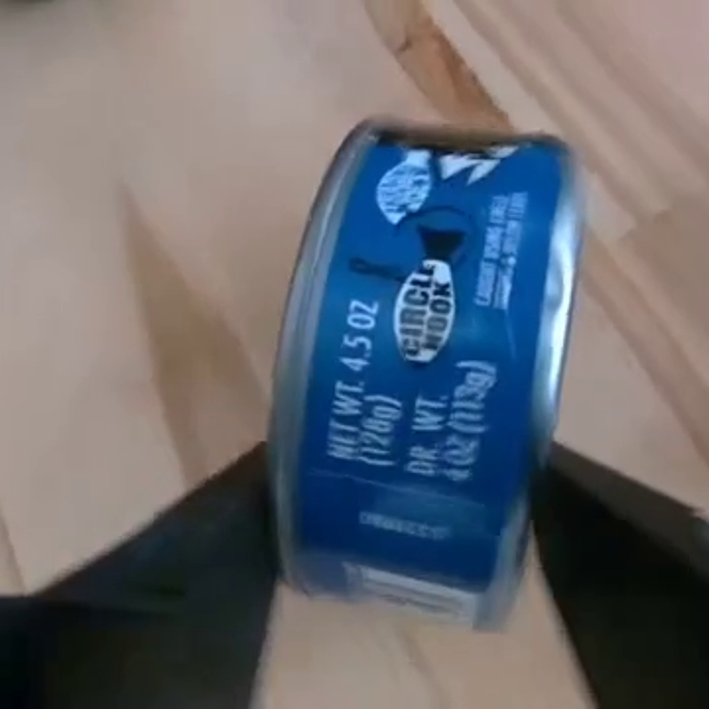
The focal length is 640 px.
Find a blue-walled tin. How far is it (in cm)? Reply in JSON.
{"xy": [424, 375], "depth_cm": 8.1}
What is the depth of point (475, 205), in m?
0.08
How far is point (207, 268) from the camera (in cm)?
18.1
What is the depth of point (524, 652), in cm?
14.1
